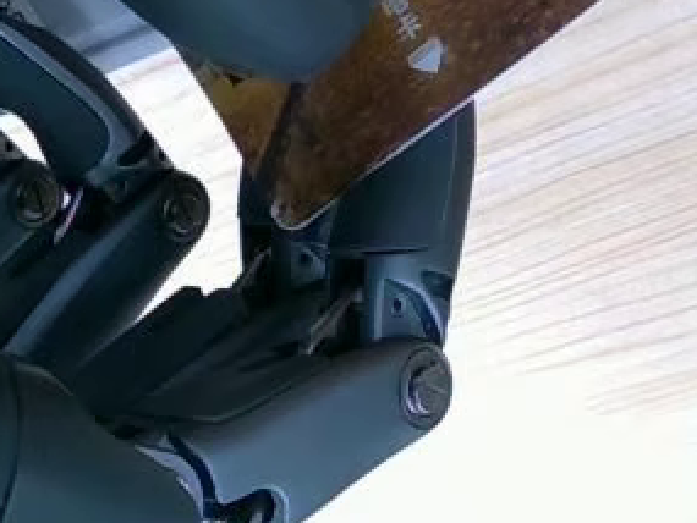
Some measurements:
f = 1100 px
- Roughly how far is the spot at pixel <492, 42> from the spot at pixel <465, 42> in the actual scene?
- My estimate is 0.003 m.
- What is the distance between the spot at pixel <414, 475> and the spot at pixel <685, 13>, measured point to point?
- It's about 0.180 m.
- Can you tell how far the spot at pixel <492, 42> is from the camera?
- Somewhere near 0.126 m.
- Which is further into the scene, the spot at pixel <685, 13> or the spot at pixel <414, 475>?
- My answer is the spot at pixel <414, 475>.
- If I'm looking through this camera, how far away is the spot at pixel <465, 42>?
- Maybe 0.127 m.
